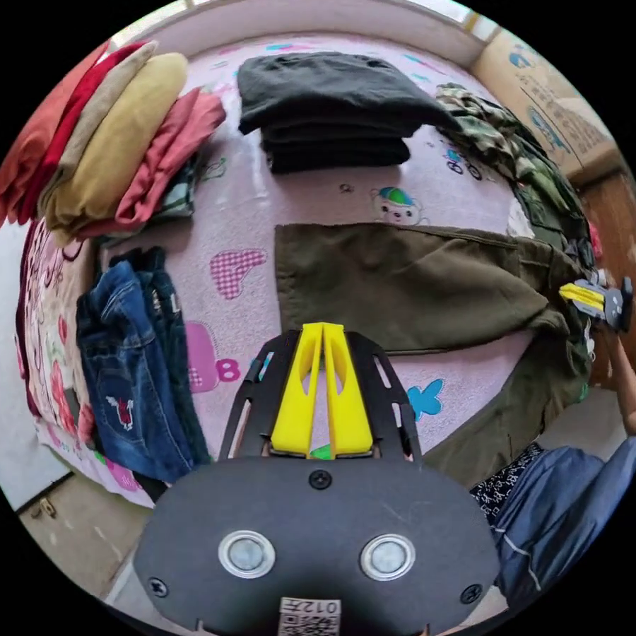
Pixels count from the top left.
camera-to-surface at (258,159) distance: 35 cm
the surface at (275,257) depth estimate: 34 cm
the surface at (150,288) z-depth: 30 cm
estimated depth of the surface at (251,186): 35 cm
